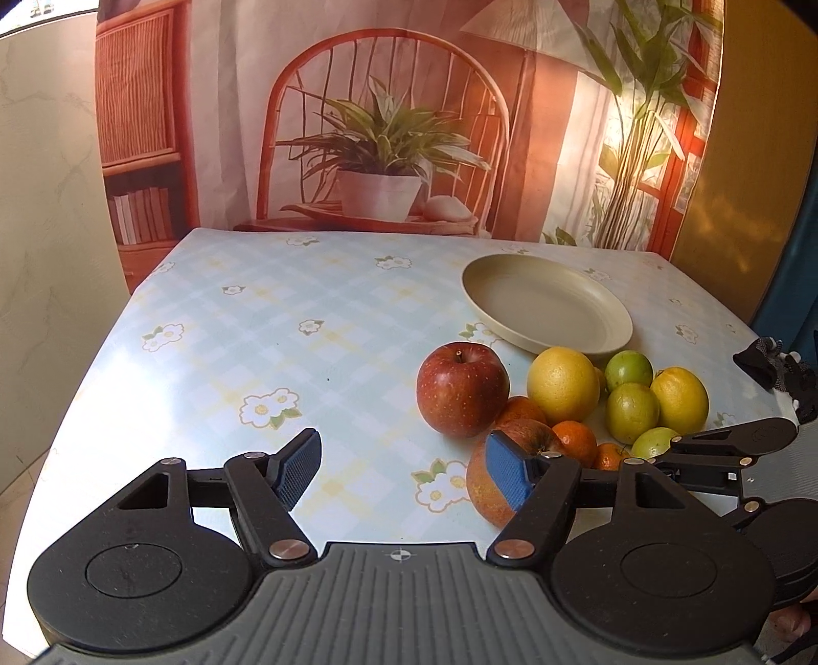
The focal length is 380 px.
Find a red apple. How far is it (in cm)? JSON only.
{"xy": [461, 379], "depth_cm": 22.3}
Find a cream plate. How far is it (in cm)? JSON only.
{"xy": [538, 303], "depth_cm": 40.5}
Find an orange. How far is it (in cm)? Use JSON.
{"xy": [577, 437], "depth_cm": 21.7}
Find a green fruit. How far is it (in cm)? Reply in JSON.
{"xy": [632, 409], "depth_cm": 24.0}
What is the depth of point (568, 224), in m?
0.694
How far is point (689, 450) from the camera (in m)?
0.168
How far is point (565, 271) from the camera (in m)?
0.441
